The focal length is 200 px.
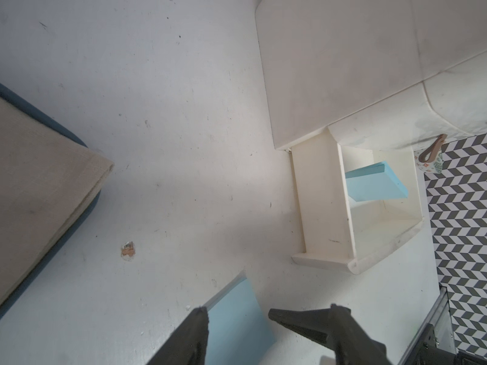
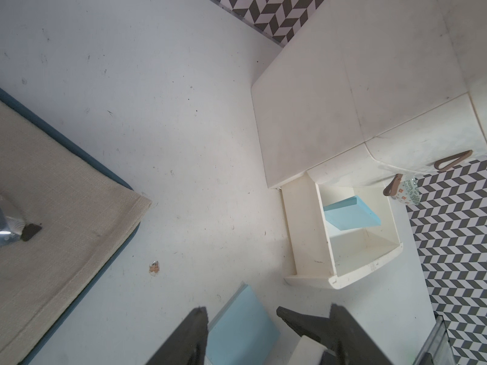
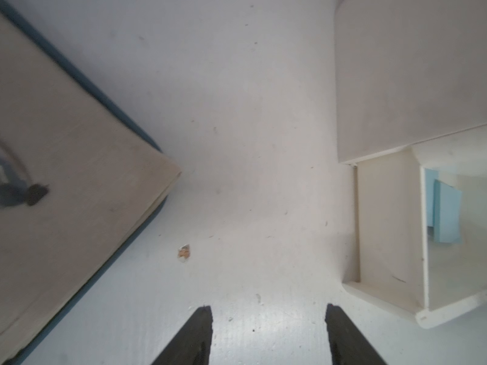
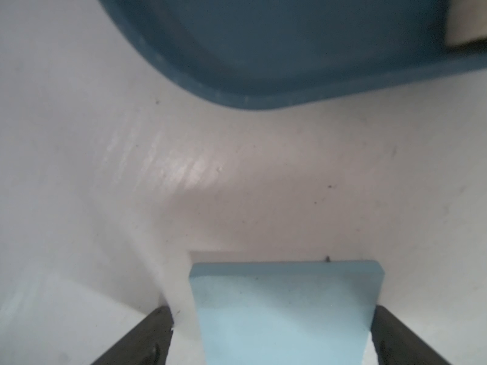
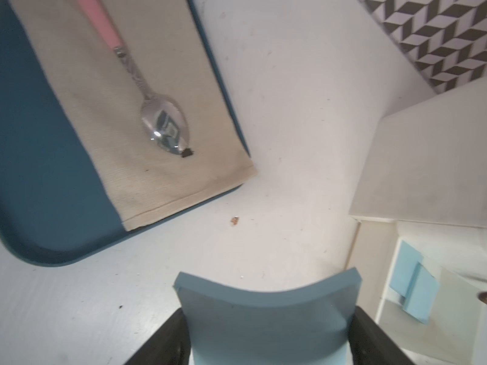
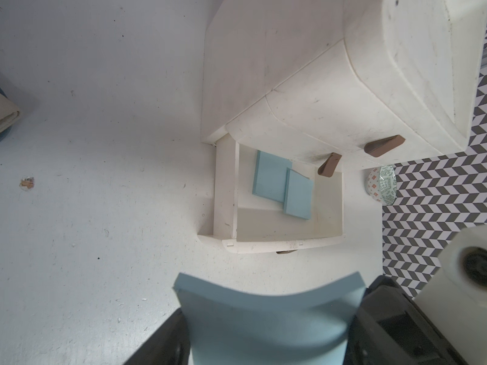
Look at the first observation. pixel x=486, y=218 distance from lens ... 52.6 cm
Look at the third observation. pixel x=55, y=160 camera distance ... 13.6 cm
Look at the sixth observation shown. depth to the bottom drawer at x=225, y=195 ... 27.8 cm
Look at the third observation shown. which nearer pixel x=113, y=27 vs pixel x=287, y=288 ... pixel x=113, y=27
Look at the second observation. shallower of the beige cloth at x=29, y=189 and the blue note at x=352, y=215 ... the beige cloth
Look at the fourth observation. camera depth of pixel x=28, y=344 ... 11.7 cm
